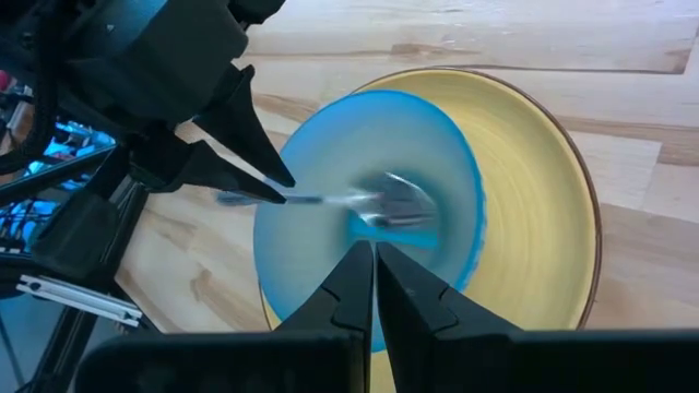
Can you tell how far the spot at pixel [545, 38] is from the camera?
27.1 cm
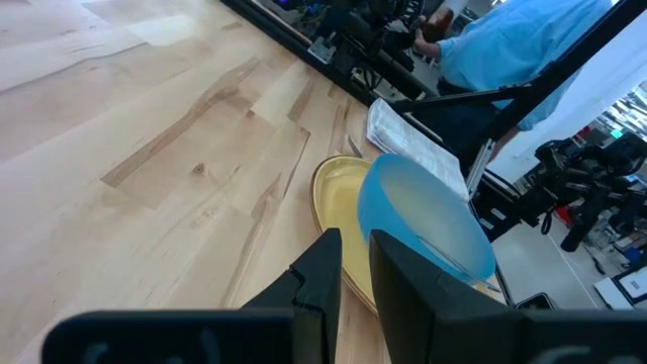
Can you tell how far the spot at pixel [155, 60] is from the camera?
39.0 cm
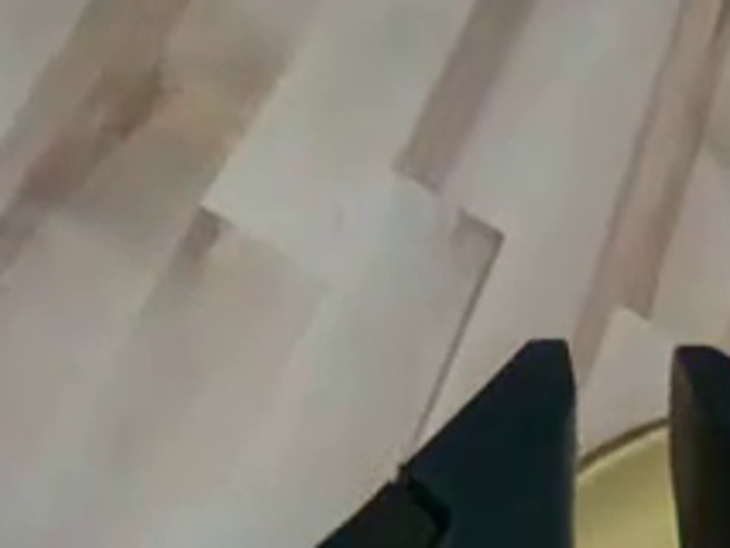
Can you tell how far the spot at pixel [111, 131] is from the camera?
34.4 cm
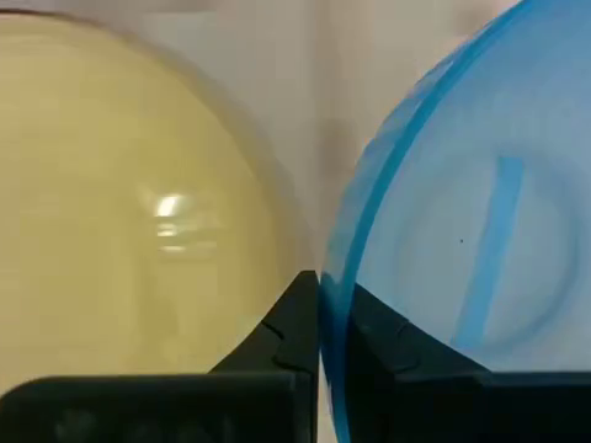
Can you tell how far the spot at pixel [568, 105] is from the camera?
12.5 cm
